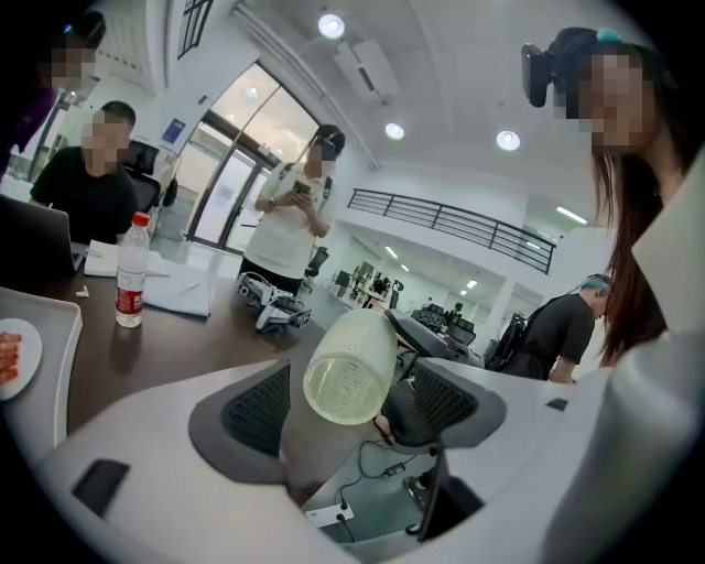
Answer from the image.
camera-to-spot at (213, 357) distance (m): 0.27
camera-to-spot at (238, 179) distance (m): 2.97
camera-to-spot at (349, 284) distance (m): 5.74
camera-to-spot at (278, 196) distance (m): 0.70
camera-to-spot at (225, 212) distance (m): 3.06
camera-to-spot at (325, 218) distance (m): 0.92
distance from camera to the spot at (390, 164) (m): 4.94
